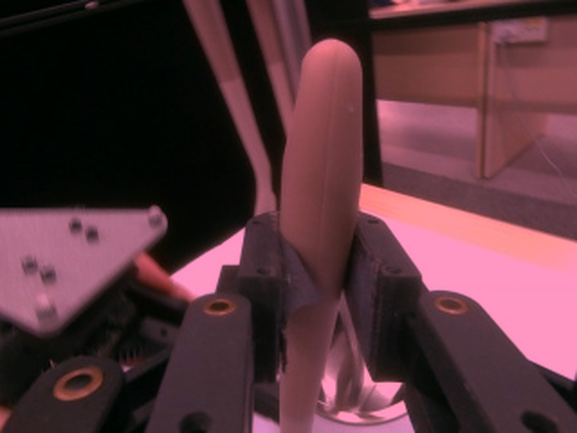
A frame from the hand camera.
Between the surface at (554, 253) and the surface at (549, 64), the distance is 130.9 centimetres.
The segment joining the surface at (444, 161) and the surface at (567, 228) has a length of 72.7 centimetres.
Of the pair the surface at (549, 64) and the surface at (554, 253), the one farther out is the surface at (549, 64).
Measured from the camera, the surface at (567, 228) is 148.1 centimetres away.
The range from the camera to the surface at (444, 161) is 209.1 centimetres.
